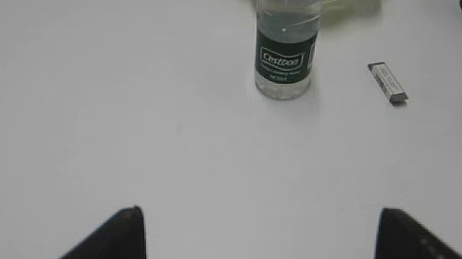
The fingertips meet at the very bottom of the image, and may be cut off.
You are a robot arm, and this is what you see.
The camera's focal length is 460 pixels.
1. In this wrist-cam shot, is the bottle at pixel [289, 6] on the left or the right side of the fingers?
Right.
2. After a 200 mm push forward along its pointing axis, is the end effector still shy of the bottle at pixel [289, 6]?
Yes.
